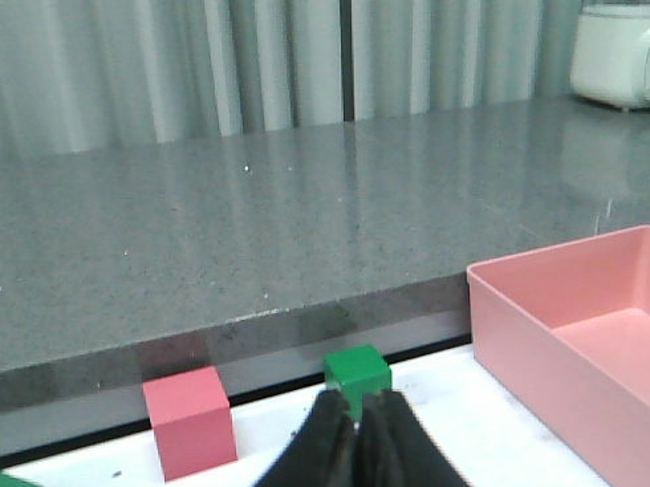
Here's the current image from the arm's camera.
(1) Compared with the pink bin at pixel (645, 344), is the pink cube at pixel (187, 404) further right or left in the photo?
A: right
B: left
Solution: B
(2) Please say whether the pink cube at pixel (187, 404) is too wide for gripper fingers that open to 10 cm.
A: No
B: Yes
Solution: A
